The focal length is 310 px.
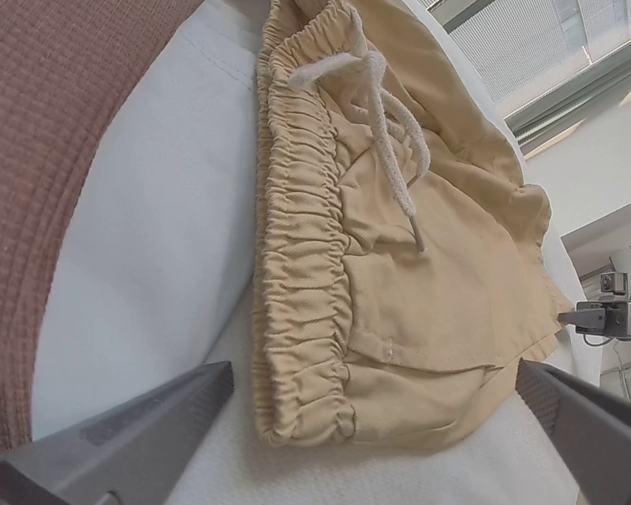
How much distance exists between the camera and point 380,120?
0.417 ft

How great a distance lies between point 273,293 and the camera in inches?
3.47

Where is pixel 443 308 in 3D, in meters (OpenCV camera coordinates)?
(0.063, 0.029, 0.146)

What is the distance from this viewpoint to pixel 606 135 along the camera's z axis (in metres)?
1.31

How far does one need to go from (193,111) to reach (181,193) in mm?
30

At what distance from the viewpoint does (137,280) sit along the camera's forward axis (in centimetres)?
7.0

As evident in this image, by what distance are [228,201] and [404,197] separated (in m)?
0.08

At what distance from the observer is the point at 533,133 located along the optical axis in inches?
63.46

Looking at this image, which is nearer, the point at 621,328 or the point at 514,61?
the point at 621,328

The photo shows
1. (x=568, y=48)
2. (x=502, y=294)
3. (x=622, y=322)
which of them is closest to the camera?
(x=502, y=294)

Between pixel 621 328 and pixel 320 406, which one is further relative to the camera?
pixel 621 328

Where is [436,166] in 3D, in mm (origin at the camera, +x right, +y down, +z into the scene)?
(95, -68, 225)

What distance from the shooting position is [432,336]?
0.13 meters

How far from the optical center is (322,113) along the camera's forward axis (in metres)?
0.12

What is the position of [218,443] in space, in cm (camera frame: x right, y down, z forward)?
(-2.7, 5.0, 7.6)

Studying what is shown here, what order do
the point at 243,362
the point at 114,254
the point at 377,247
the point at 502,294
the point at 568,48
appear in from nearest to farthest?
the point at 114,254
the point at 243,362
the point at 377,247
the point at 502,294
the point at 568,48

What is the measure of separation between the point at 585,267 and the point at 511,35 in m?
1.90

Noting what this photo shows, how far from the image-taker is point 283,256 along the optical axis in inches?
3.69

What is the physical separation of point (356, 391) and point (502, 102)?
7.222 feet

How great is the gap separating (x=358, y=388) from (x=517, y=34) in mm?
1858

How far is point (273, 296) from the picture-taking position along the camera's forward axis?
0.09 metres

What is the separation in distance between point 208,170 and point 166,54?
0.04 metres

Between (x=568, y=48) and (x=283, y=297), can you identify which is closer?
(x=283, y=297)
